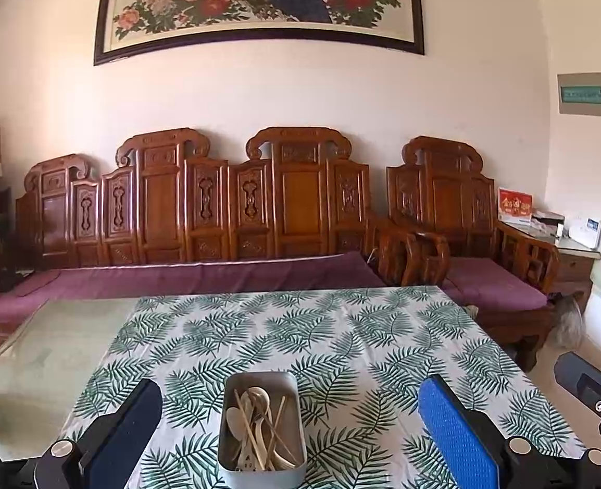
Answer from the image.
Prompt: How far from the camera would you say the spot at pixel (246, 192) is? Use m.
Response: Roughly 1.528 m

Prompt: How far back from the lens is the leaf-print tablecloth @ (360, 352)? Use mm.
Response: Roughly 654 mm

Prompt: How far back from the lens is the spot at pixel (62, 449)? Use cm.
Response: Roughly 5.6 cm

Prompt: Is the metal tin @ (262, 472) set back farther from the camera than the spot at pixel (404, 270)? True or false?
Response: False

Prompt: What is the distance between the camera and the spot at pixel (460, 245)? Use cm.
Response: Roughly 161.9 cm

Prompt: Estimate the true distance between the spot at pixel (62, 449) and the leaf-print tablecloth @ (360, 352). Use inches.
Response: Roughly 25.8 in

